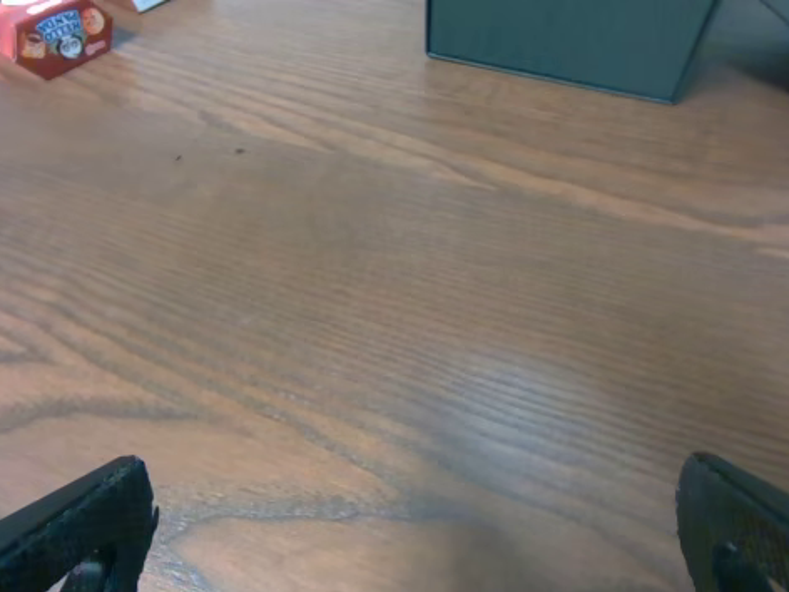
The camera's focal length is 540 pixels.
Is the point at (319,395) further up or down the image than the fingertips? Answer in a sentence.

The point at (319,395) is further up in the image.

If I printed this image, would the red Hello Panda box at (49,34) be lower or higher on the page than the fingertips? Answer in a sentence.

The red Hello Panda box at (49,34) is higher in the image.

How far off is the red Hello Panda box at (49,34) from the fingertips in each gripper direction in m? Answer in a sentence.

To bring the fingertips to the red Hello Panda box, the gripper must move 0.257 m to the left, 0.084 m up and 0.353 m forward.

